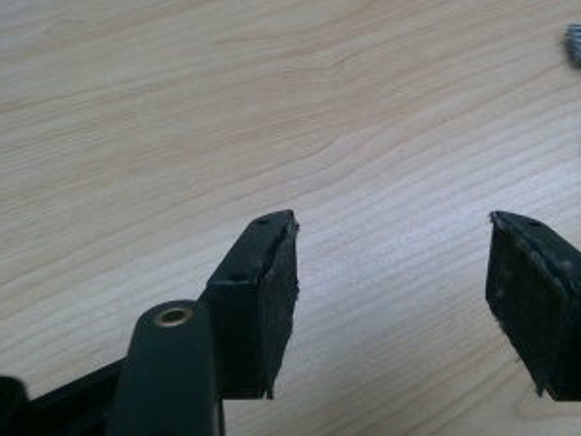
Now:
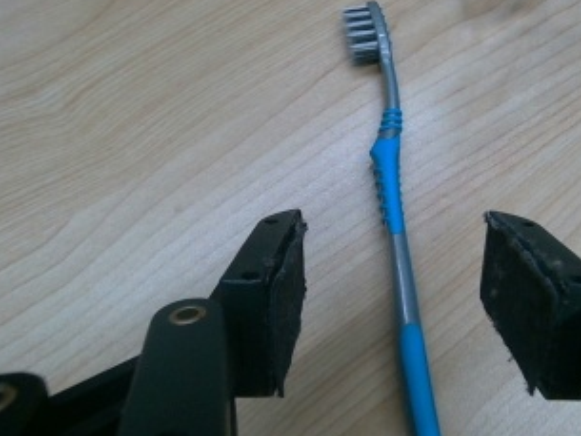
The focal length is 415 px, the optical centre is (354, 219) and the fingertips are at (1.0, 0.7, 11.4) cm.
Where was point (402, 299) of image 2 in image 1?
out of view
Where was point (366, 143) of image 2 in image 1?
out of view
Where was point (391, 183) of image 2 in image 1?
out of view
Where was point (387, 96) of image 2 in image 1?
out of view
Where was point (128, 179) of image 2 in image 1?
[384, 119]
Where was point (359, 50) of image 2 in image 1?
out of view
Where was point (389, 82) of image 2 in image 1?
out of view
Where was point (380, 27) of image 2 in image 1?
out of view
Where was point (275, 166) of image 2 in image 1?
[508, 127]
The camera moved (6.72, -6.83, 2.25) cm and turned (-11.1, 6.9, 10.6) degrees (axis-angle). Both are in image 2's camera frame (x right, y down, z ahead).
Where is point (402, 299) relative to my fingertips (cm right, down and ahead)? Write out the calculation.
In image 1: out of view, so can't triangulate
Estimated depth ≈ 13.7 cm
Right of the camera = (x - centre x) × depth / focal length = (402 - 354) × 13.7 / 415 = 1.6 cm
Down from the camera = (y - centre y) × depth / focal length = (299 - 219) × 13.7 / 415 = 2.6 cm
Offset = (right, down, depth) - fingertips = (1.6, 2.6, 13.7) - (1.0, 0.7, 11.4) = (0.6, 1.9, 2.3) cm
Between the fingers? no
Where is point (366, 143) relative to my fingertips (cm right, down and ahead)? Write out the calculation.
In image 1: out of view, so can't triangulate
Estimated depth ≈ 16.7 cm
Right of the camera = (x - centre x) × depth / focal length = (366 - 354) × 16.7 / 415 = 0.5 cm
Down from the camera = (y - centre y) × depth / focal length = (143 - 219) × 16.7 / 415 = -3.1 cm
Offset = (right, down, depth) - fingertips = (0.5, -3.1, 16.7) - (1.0, 0.7, 11.4) = (-0.5, -3.8, 5.3) cm
Between the fingers? no
